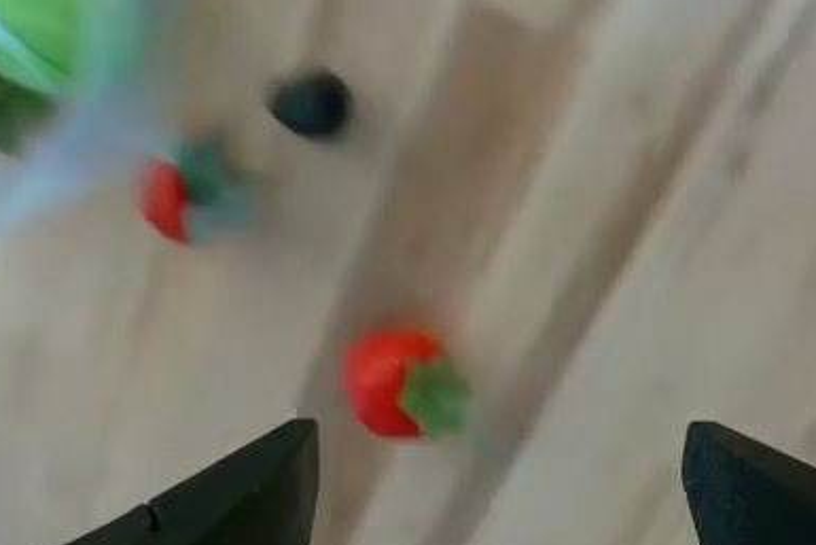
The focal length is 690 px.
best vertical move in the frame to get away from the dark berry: down
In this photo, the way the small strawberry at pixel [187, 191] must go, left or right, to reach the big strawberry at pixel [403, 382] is right.
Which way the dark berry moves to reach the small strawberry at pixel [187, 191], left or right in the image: left.
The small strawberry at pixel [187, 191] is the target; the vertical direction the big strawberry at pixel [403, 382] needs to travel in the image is up.
